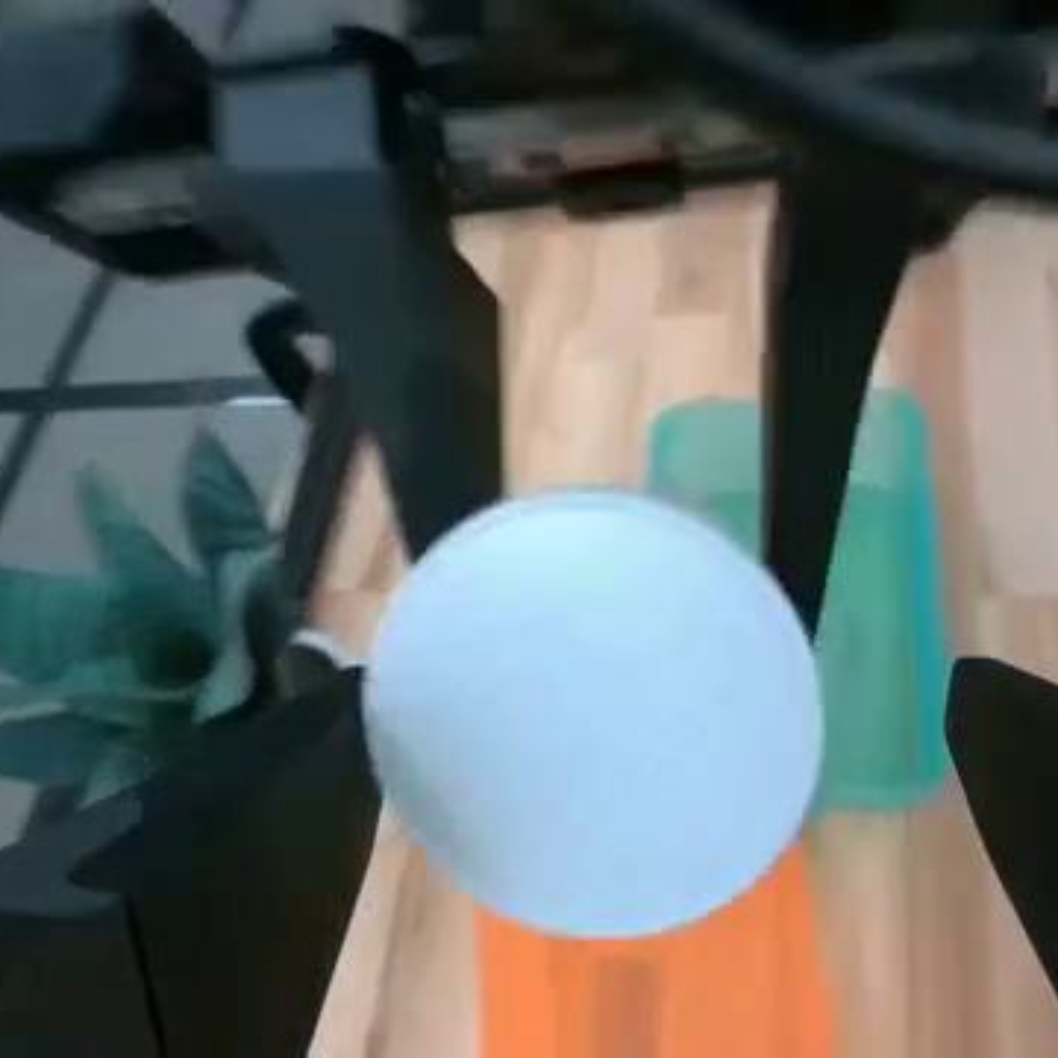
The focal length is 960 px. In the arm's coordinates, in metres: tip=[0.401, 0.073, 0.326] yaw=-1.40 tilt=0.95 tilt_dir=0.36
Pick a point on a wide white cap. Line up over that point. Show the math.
Wide white cap: pixel (589, 677)
Going straight down, the gripper lands at: (664, 704)
Gap right in the picture: about -0.004 m
Gap up in the picture: about -0.006 m (measured in the arm's xy plane; from this camera angle, the point appears above the landing spot)
Picture right, in the arm's axes = (cos(yaw), sin(yaw)) = (cos(-1.40), sin(-1.40)) = (0.170, -0.985)
Picture up, in the arm's axes = (-sin(yaw), cos(yaw)) = (0.985, 0.170)
Move = gap right * picture right + gap up * picture up = -0.004 * (0.170, -0.985) + (-0.006) * (0.985, 0.170) = (-0.007, 0.003) m
Goal = tip + move = (0.401, 0.073) + (-0.007, 0.003) = (0.394, 0.076) m
Distance to move = sqrt((-0.007)^2 + 0.003^2) = 0.008 m
Lined up to begin with (within 0.02 m)? 0.008 < 0.02, so yes
